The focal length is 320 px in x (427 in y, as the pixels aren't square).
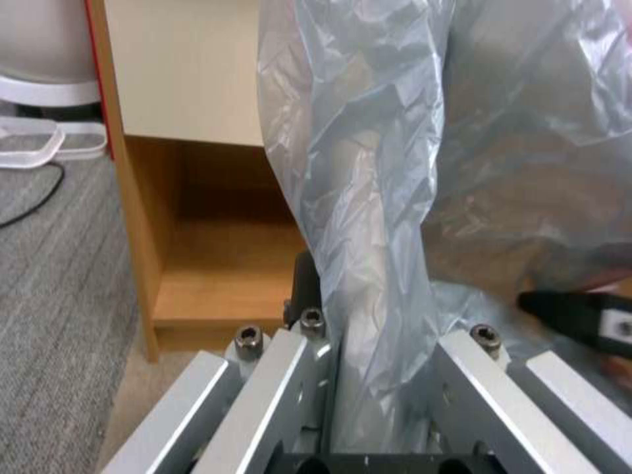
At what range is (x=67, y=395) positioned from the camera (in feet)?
1.411

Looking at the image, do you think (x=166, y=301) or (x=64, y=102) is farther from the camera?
(x=64, y=102)

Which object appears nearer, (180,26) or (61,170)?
(180,26)

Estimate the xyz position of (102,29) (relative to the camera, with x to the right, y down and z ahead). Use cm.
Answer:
(-19.1, -13.7, 28.3)

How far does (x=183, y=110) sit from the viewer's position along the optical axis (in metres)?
0.326

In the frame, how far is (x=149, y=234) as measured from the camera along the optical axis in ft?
1.396

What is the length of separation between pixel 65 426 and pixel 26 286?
241 millimetres

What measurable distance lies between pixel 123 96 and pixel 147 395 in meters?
0.307

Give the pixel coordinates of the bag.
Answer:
[368,197]

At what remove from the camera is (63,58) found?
807 millimetres

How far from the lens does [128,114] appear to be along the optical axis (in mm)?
319

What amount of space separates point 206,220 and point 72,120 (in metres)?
0.587

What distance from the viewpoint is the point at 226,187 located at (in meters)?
0.697

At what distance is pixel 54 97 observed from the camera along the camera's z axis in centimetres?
83.5

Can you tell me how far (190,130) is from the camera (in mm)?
337

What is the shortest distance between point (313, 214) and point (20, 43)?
1013 mm

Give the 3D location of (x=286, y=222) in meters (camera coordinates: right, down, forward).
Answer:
(-0.063, -0.021, 0.647)

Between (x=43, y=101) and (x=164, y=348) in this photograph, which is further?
(x=43, y=101)
